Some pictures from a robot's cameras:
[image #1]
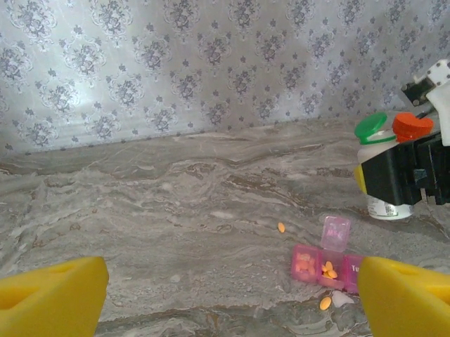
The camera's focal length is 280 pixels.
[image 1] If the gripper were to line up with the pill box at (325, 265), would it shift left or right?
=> Should be right.
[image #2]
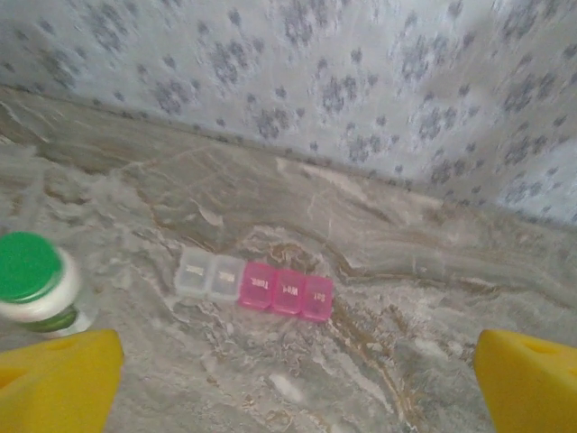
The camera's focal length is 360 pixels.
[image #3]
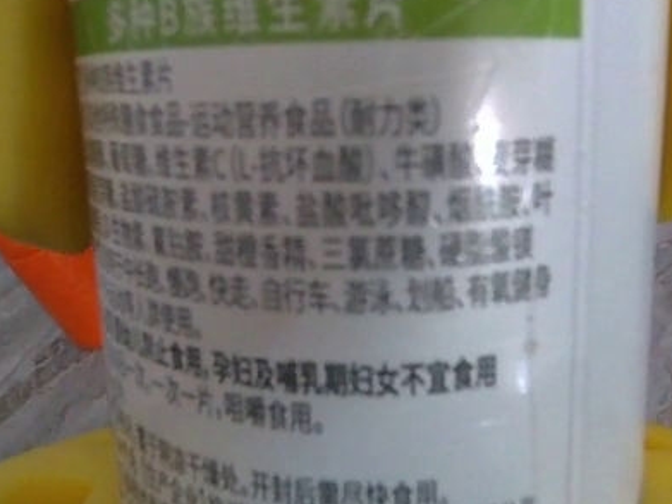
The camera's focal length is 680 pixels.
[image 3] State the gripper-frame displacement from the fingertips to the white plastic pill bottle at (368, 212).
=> It needs 0.1 centimeters to the left, 5.3 centimeters up and 3.2 centimeters back.
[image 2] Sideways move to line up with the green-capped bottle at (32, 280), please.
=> 15.3 centimeters to the left, approximately.
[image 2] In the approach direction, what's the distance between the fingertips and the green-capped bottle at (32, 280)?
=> 9.7 centimeters along the approach axis.
